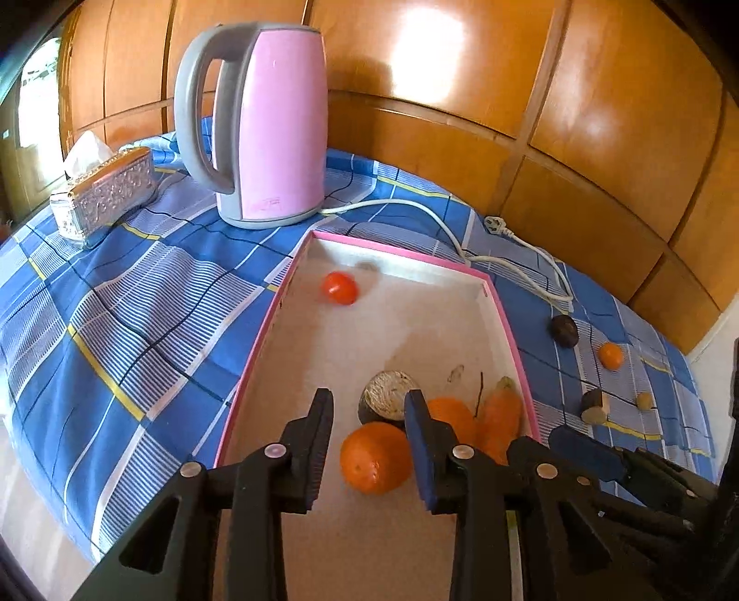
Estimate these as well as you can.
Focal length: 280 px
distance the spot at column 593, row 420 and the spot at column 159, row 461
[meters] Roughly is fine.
~0.35 m

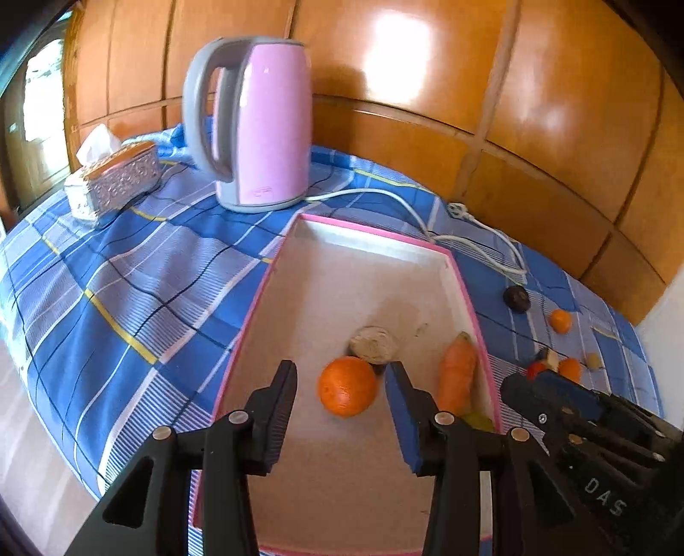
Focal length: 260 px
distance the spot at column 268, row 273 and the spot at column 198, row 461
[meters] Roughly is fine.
~0.16 m

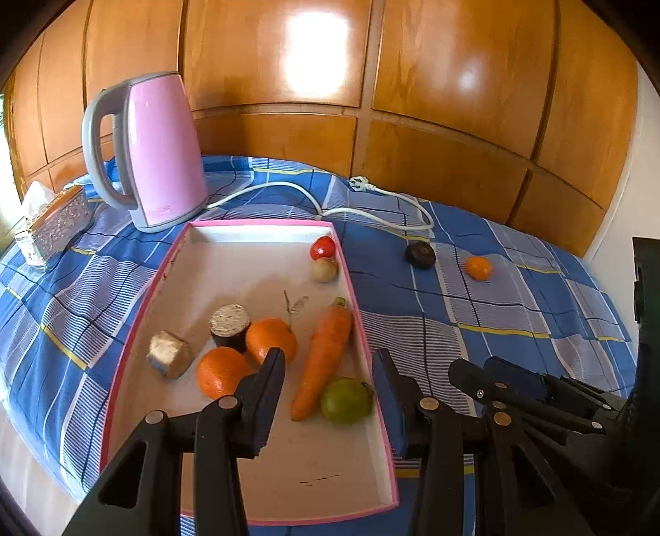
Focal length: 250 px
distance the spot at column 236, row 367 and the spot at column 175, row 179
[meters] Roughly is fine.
~0.29 m

